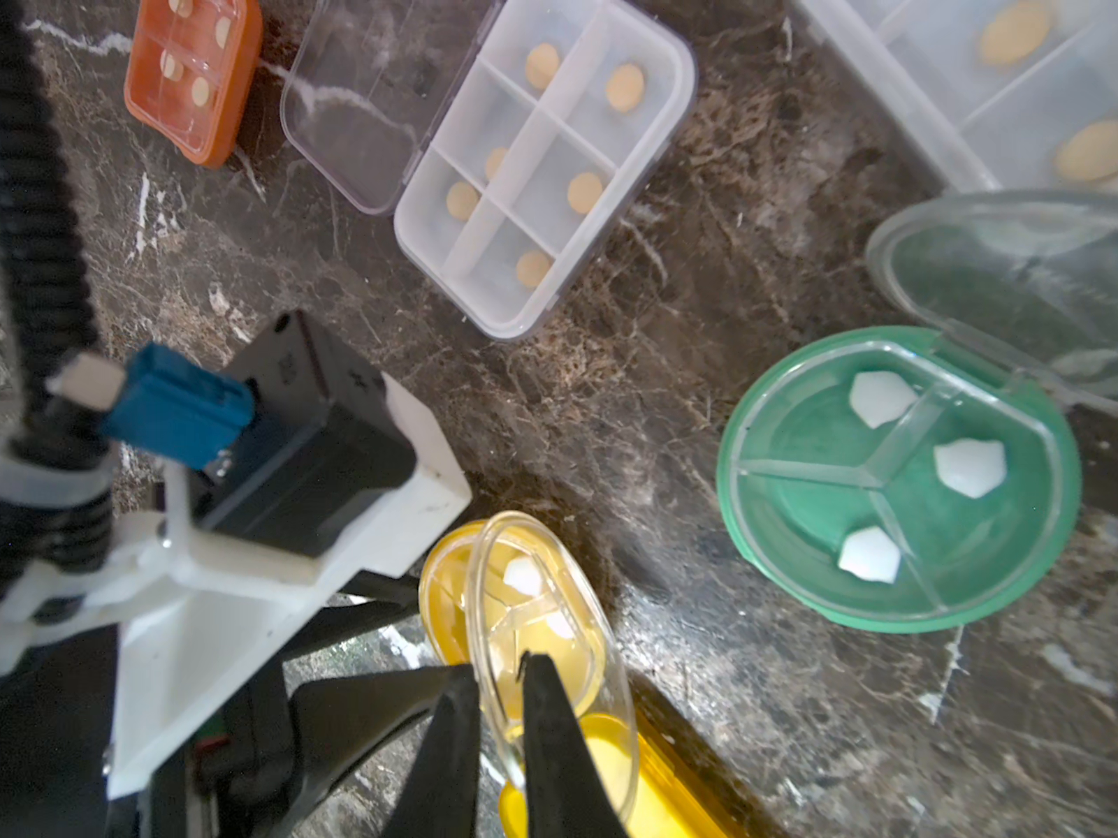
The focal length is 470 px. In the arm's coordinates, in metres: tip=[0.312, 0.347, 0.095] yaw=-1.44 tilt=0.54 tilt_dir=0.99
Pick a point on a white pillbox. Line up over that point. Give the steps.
White pillbox: pixel (543, 167)
Spot straight below the gripper: (600, 540)
Offset right in the picture ≈ -0.021 m
Offset up in the picture ≈ 0.120 m
Picture right, in the arm's axes = (cos(yaw), sin(yaw)) = (cos(-1.44), sin(-1.44)) = (0.130, -0.991)
Picture up, in the arm's axes = (-sin(yaw), cos(yaw)) = (0.991, 0.130)
Move = offset right × picture right + offset up × picture up = -0.021 × (0.130, -0.991) + 0.120 × (0.991, 0.130) = (0.116, 0.036) m
New position = tip + move = (0.312, 0.347) + (0.116, 0.036) = (0.428, 0.383) m
Length of the move = √(0.116² + 0.036²) = 0.121 m
Lined up already (within 0.02 m)? 0.121 ≥ 0.02, so no
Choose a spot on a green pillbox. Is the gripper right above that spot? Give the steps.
Green pillbox: pixel (886, 478)
Spot straight below the gripper: (600, 540)
Offset right in the picture ≈ 0.081 m
Offset up in the picture ≈ 0.031 m
Picture right, in the arm's axes = (cos(yaw), sin(yaw)) = (cos(-1.44), sin(-1.44)) = (0.130, -0.991)
Picture up, in the arm's axes = (-sin(yaw), cos(yaw)) = (0.991, 0.130)
Move = offset right × picture right + offset up × picture up = 0.081 × (0.130, -0.991) + 0.031 × (0.991, 0.130) = (0.041, -0.076) m
New position = tip + move = (0.312, 0.347) + (0.041, -0.076) = (0.353, 0.271) m
Length of the move = √(0.041² + (-0.076)²) = 0.086 m
Lined up (within 0.02 m)? 0.086 ≥ 0.02, so no
